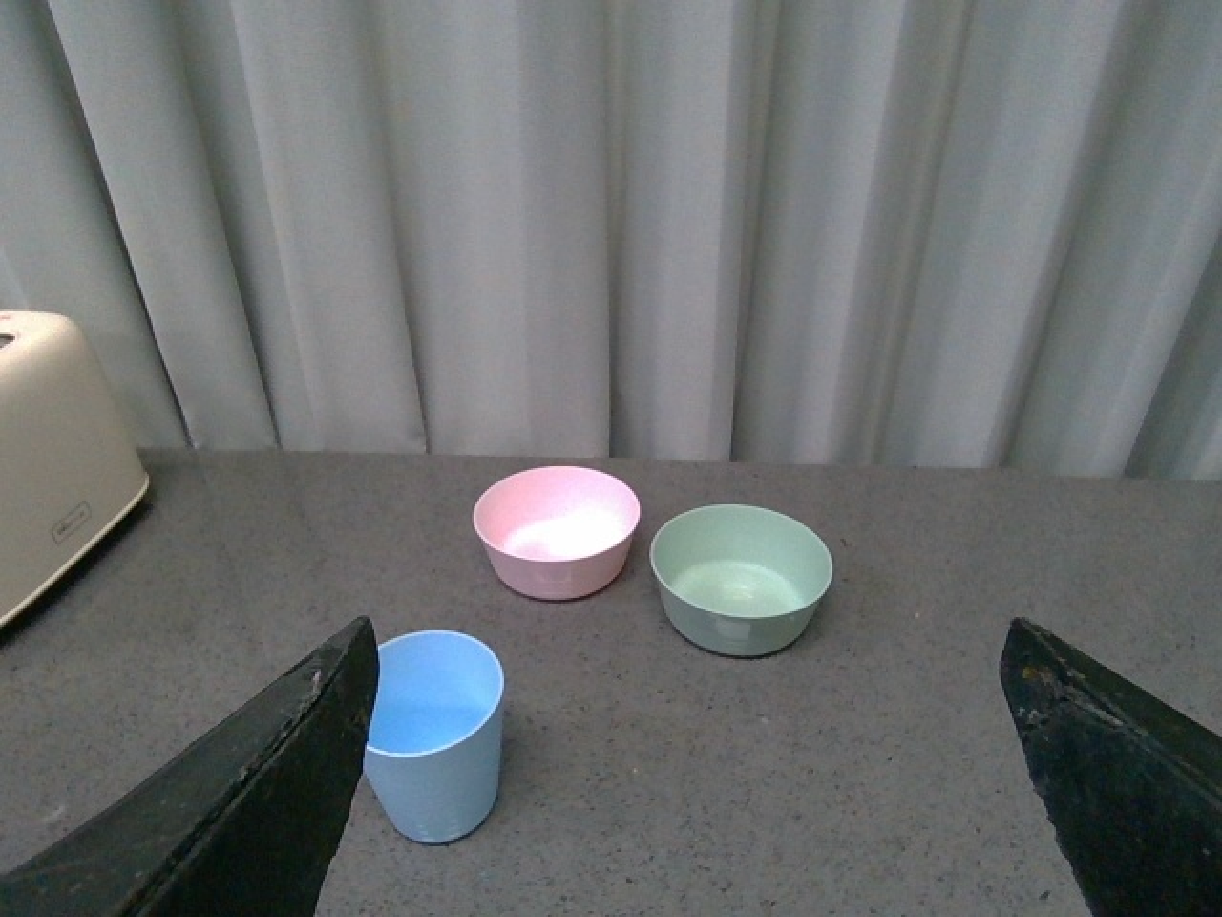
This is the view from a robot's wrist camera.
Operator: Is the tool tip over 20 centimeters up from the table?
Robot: yes
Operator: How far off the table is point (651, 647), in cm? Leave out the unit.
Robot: 0.0
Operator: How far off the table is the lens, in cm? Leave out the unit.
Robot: 35.1
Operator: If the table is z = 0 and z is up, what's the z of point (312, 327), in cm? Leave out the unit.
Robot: 13.0
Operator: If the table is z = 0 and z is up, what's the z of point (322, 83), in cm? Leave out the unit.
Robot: 31.5
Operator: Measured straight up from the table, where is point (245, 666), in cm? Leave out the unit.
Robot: 0.0
